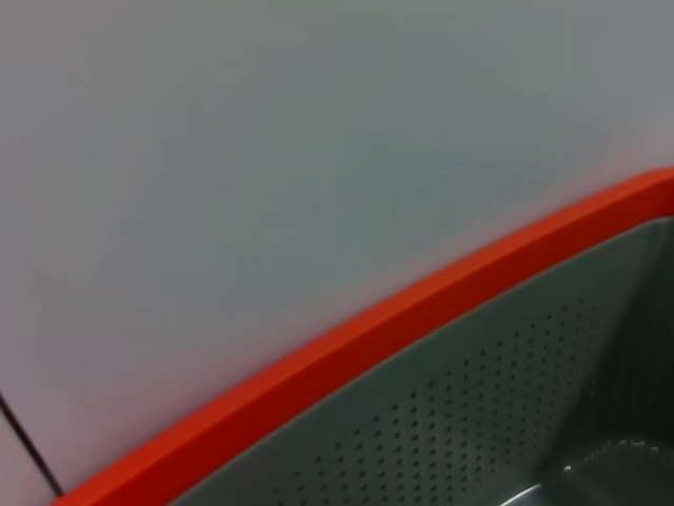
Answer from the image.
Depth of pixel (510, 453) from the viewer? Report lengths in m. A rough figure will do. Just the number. 0.36
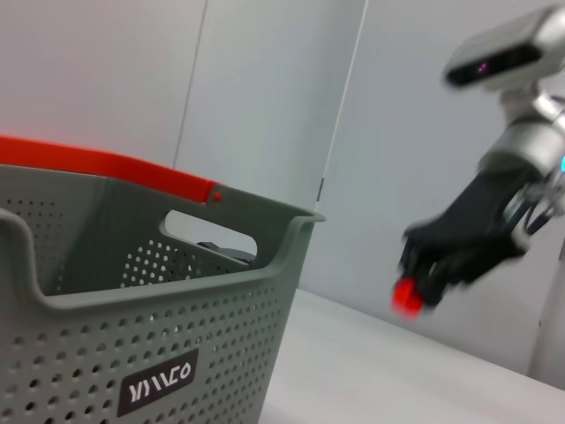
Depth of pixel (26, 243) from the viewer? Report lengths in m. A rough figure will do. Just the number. 0.19
